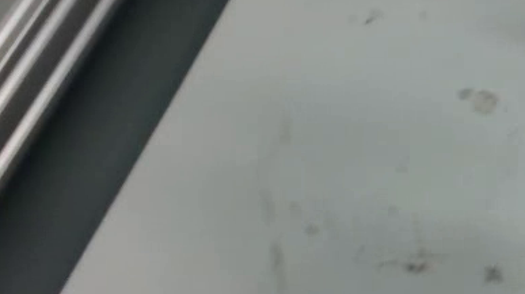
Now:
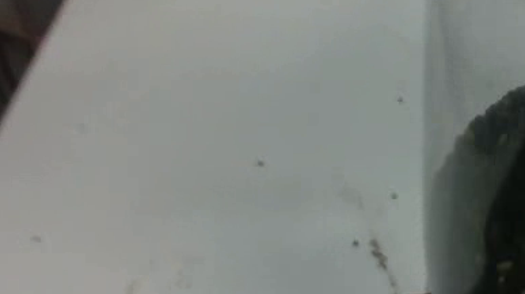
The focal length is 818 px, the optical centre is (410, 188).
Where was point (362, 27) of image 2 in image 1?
out of view
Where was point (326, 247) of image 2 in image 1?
out of view
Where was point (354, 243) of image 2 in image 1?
out of view
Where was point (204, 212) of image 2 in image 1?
out of view
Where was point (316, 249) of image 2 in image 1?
out of view
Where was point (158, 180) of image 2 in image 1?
out of view
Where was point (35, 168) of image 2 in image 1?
out of view
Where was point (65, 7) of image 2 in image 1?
out of view
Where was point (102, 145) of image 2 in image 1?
out of view
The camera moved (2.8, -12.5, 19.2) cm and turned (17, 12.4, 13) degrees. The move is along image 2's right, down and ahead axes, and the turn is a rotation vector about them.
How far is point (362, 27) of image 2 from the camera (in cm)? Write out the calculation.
Match in image 1: out of view, so can't triangulate
Estimated depth ≈ 52.4 cm
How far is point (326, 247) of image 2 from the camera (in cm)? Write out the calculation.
Match in image 1: out of view, so can't triangulate
Estimated depth ≈ 39.5 cm
